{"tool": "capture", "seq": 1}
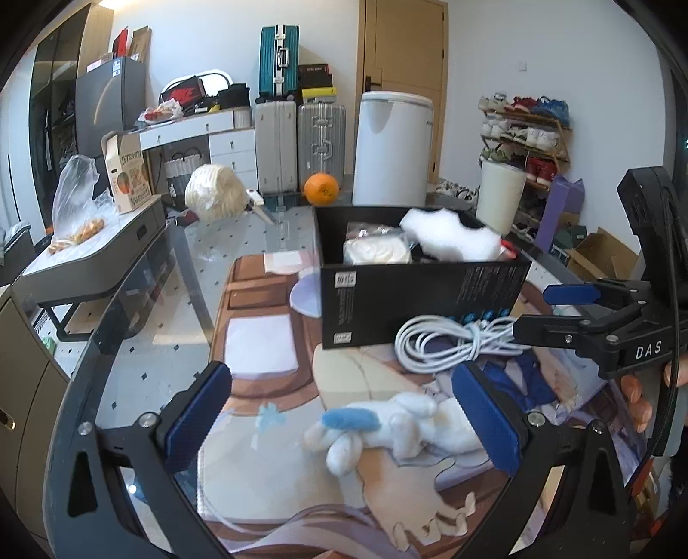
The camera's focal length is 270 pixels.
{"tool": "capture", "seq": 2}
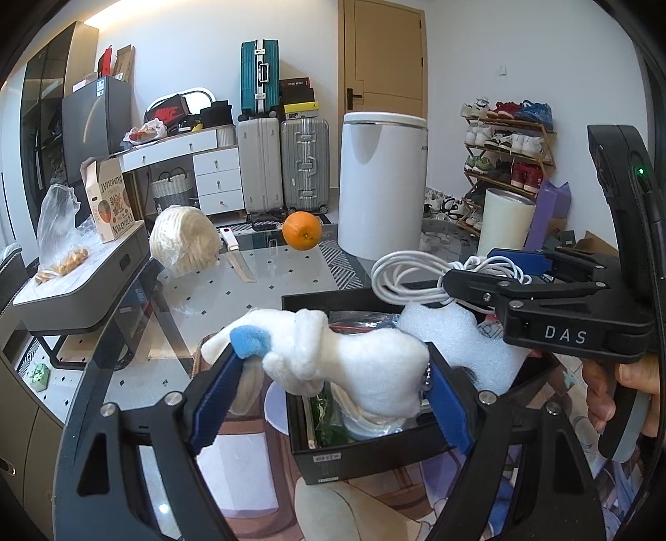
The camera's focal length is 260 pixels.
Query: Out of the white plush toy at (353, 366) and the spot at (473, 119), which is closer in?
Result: white plush toy at (353, 366)
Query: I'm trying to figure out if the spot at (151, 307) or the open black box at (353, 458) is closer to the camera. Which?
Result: open black box at (353, 458)
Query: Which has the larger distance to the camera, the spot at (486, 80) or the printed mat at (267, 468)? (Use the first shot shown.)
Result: spot at (486, 80)
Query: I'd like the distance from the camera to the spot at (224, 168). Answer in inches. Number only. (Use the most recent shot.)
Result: 63
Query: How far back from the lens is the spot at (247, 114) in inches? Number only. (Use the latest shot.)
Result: 58
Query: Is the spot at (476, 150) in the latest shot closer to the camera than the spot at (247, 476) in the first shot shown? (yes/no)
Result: no
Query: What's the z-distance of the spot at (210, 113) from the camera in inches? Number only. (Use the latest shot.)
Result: 55
